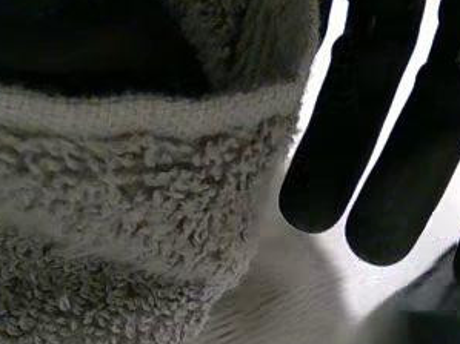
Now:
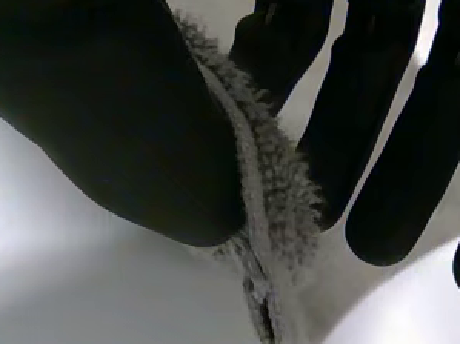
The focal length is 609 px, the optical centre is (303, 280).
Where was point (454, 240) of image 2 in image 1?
hidden
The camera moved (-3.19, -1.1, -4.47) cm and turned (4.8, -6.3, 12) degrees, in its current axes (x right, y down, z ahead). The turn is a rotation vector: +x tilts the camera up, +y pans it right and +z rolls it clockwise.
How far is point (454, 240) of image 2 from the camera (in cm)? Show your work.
In image 1: hidden, so can't triangulate
Depth by eye ≈ 36.5 cm
